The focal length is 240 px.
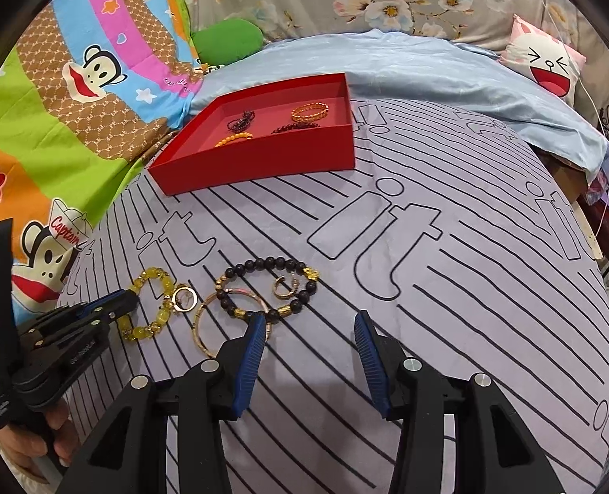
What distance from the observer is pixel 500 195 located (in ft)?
0.578

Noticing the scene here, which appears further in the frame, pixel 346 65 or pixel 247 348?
pixel 346 65

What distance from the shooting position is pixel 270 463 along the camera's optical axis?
3.86 inches

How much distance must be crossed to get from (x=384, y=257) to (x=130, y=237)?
0.287 meters

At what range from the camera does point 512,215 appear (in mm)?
160

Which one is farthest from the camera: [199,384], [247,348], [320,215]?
[320,215]

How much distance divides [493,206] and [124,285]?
0.368 m

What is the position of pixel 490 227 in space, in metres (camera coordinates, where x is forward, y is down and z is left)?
(0.159, -0.018, -0.152)

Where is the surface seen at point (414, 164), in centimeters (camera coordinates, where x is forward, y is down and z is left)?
(22.2, -8.5, -11.1)

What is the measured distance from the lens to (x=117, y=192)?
366mm

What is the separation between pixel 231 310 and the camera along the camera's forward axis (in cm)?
16.0

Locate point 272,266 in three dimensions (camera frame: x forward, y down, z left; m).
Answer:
(0.179, 0.014, 0.024)

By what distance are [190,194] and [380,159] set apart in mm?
218

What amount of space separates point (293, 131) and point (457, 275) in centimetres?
17.7

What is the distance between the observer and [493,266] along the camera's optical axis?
140 millimetres

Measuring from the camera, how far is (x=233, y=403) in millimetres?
62

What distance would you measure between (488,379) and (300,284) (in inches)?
5.14

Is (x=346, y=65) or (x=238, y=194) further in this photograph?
(x=346, y=65)

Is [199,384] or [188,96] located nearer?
[199,384]

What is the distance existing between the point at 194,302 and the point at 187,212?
0.382 feet

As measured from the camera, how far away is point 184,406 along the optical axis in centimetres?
5.4

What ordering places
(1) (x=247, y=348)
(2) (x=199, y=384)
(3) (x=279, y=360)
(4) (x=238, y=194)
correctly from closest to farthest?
1. (2) (x=199, y=384)
2. (1) (x=247, y=348)
3. (3) (x=279, y=360)
4. (4) (x=238, y=194)

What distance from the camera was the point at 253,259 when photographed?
18.9 cm
